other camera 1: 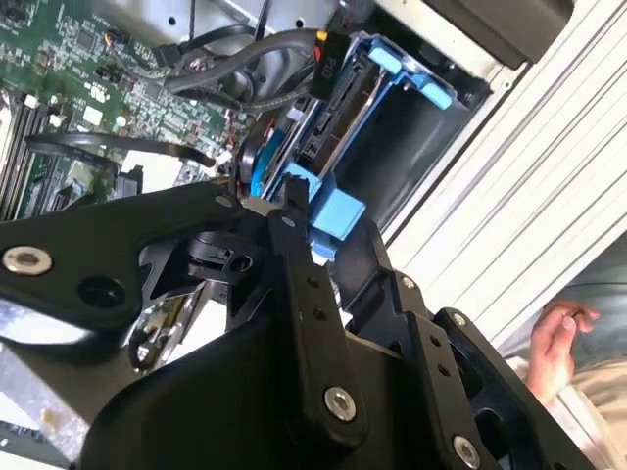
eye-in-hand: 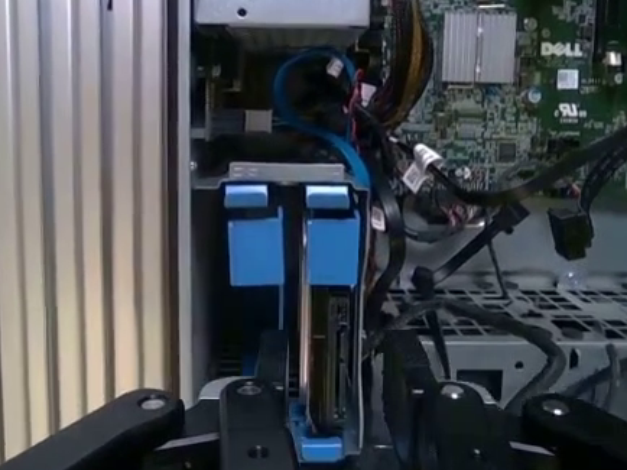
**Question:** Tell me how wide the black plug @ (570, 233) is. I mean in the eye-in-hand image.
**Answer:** Roughly 1.2 centimeters

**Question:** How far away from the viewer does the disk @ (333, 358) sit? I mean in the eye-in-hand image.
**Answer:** Roughly 23.2 centimeters

